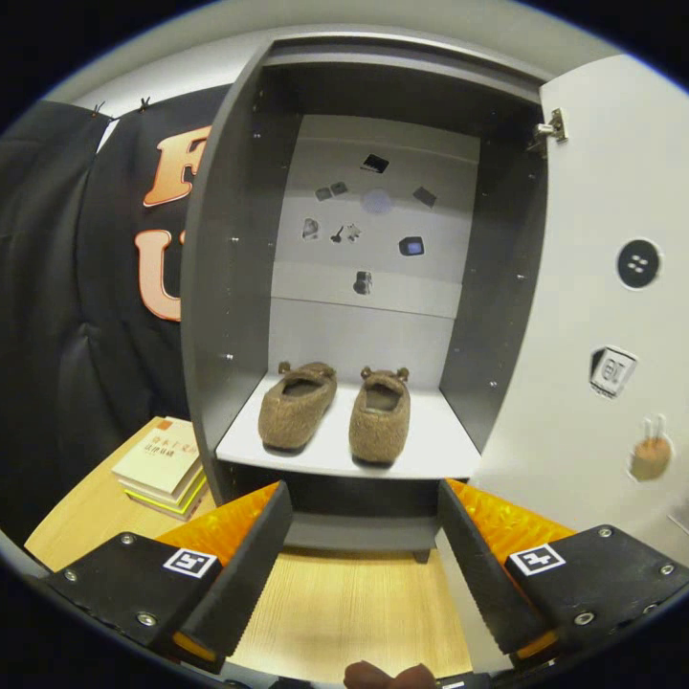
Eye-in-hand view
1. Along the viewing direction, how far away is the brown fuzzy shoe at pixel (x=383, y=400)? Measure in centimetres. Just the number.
41.8
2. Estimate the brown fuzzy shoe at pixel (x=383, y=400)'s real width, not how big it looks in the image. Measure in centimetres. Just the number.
6.5
